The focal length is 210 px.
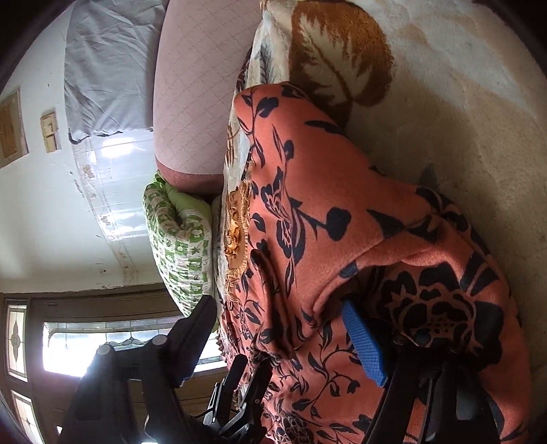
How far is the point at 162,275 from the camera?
0.547m

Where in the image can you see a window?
[71,348]

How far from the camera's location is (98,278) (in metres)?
1.014

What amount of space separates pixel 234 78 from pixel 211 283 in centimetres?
47.7

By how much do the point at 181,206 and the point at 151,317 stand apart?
94.2cm

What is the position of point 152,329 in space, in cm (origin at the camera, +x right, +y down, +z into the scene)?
(-73.9, 52.7, 100.0)

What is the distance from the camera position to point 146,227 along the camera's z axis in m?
0.890

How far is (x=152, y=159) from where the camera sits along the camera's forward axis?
2.100 ft

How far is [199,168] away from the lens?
429 mm

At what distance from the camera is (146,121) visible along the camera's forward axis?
0.420 metres

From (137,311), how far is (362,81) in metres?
1.406

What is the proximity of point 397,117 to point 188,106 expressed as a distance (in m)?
0.392

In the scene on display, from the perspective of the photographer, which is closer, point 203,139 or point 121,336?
point 203,139

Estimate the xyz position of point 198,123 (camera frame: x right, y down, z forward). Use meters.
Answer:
(-0.156, -0.231, 0.347)

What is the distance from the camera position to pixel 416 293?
2.91 inches

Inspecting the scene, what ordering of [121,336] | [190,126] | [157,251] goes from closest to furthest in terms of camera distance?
[190,126] < [157,251] < [121,336]

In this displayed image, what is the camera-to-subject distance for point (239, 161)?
11.74 inches

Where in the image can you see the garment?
(325, 222)

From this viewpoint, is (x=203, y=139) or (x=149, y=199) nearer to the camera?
(x=203, y=139)
